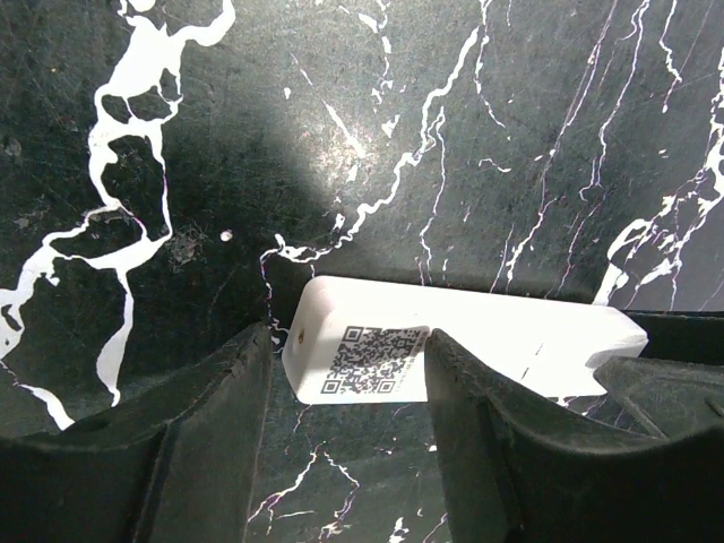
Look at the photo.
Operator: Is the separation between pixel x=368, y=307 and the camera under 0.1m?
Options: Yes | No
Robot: No
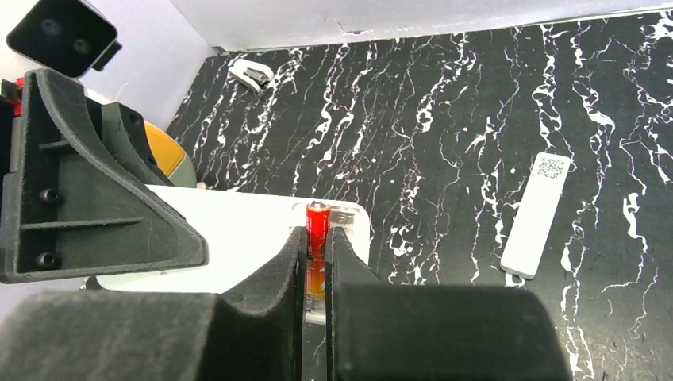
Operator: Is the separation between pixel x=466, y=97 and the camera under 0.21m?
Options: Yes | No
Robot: No
